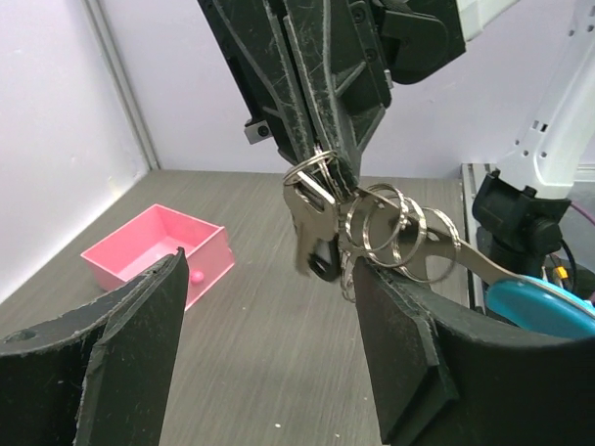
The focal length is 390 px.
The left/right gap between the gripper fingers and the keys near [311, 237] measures 1.3 cm right.
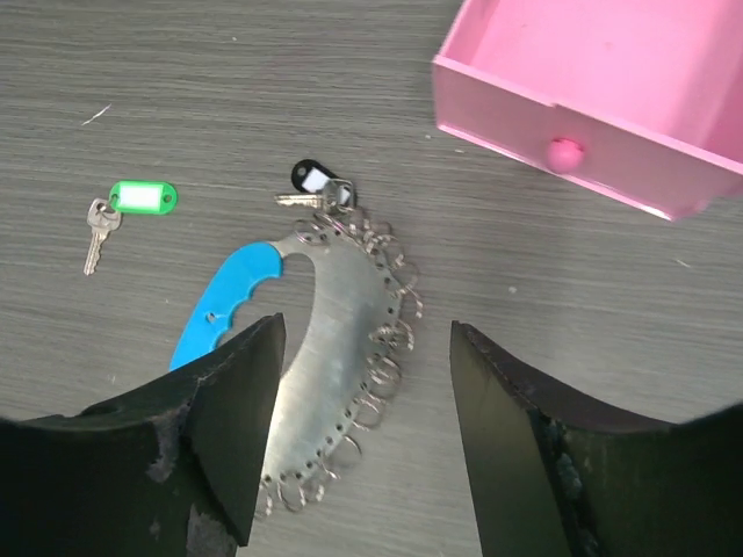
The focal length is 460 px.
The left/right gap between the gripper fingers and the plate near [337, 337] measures 1.9 cm left.
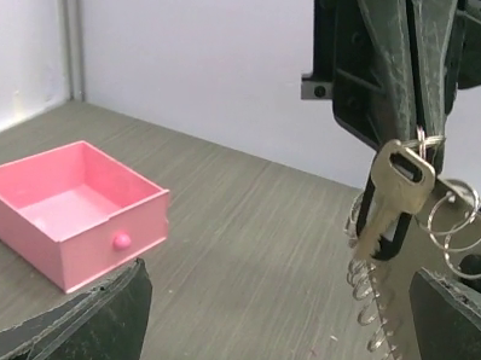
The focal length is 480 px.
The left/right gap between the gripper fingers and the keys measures 3.8 cm right.
